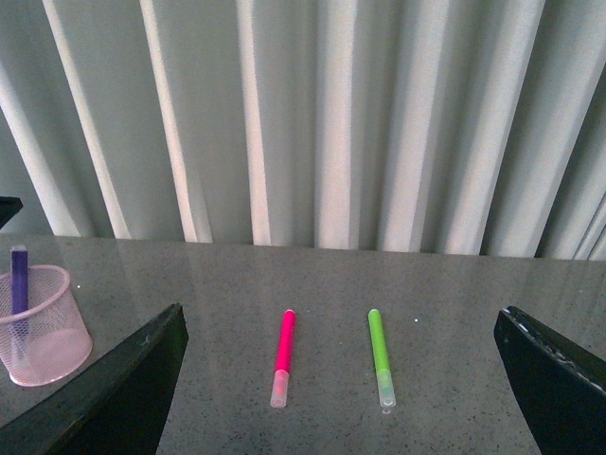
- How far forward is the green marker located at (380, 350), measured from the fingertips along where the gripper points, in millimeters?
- 229 millimeters
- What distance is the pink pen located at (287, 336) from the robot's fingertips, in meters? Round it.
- 0.37 meters
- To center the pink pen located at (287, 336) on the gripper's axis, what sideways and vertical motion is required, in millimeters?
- left 28 millimeters / down 263 millimeters
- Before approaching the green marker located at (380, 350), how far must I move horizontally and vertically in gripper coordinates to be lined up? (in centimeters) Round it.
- right 8 centimeters / down 26 centimeters
